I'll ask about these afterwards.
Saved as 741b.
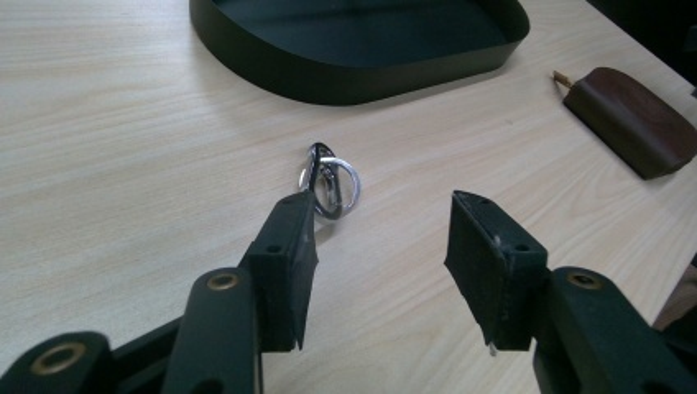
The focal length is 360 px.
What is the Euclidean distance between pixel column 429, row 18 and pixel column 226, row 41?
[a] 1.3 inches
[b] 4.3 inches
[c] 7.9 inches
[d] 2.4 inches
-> [c]
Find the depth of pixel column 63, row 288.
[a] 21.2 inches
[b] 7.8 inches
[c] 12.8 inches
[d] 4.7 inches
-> [d]
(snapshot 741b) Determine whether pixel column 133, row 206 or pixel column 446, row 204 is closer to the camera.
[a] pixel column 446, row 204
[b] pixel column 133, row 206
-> [b]
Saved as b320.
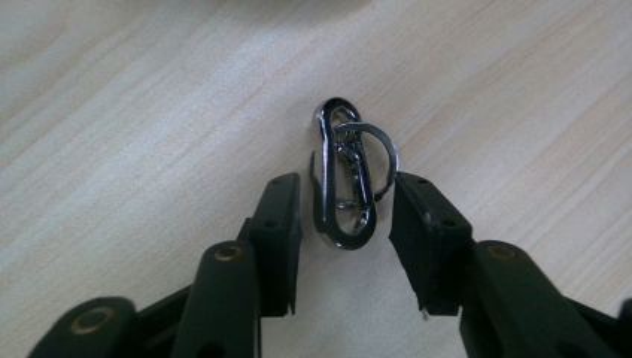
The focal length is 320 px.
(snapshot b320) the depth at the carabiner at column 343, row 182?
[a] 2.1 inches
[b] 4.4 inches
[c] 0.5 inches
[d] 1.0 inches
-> [b]
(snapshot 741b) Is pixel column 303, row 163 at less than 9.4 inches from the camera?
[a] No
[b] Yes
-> [b]
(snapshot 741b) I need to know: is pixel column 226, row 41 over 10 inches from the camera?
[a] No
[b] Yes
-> [a]
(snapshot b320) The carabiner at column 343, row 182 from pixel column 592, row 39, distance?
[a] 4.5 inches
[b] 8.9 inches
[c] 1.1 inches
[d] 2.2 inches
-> [a]
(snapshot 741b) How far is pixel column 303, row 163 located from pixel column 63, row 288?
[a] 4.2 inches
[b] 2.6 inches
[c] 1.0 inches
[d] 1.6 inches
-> [a]
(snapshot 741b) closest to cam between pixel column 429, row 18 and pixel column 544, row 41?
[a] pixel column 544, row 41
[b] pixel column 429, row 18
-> [b]
